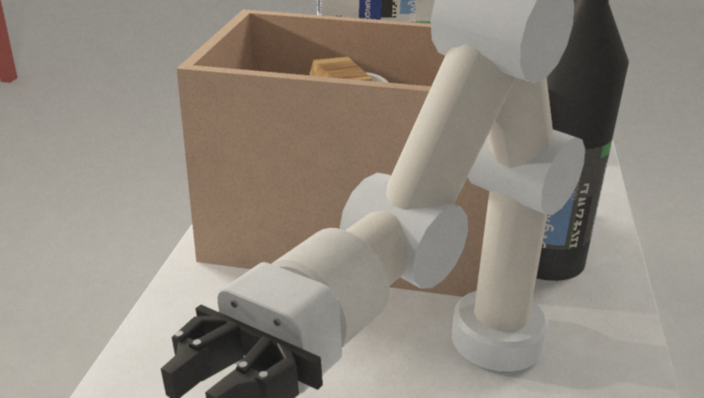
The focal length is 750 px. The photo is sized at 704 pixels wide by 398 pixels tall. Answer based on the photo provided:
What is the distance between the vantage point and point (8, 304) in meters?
2.138

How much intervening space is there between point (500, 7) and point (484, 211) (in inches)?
10.89

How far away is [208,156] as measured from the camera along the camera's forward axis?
0.745 m

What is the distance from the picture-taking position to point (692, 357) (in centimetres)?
200.4

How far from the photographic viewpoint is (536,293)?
0.779 metres

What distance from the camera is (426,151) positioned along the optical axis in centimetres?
52.2

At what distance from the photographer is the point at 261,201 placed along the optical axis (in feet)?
2.491

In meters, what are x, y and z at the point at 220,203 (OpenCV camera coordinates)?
(-0.134, 0.005, 0.770)

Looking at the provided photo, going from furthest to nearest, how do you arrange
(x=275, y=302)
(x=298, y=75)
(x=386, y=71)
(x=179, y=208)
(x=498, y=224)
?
(x=179, y=208) → (x=386, y=71) → (x=298, y=75) → (x=498, y=224) → (x=275, y=302)

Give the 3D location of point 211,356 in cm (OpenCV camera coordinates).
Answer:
(-8.2, 9.2, 44.0)

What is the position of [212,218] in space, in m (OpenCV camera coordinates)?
(-0.145, 0.020, 0.781)

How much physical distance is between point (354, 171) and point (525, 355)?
23.0cm

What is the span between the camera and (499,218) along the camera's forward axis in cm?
62.1

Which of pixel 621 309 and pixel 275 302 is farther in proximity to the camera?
pixel 621 309

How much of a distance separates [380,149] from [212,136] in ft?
0.544

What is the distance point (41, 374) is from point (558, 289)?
5.042 ft

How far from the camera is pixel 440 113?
20.24 inches

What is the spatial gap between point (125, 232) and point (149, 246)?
0.414 ft

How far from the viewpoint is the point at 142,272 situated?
2.285 metres

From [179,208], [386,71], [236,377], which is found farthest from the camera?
[179,208]

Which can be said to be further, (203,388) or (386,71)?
(386,71)

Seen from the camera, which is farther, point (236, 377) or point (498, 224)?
point (498, 224)

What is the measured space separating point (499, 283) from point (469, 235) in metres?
0.093
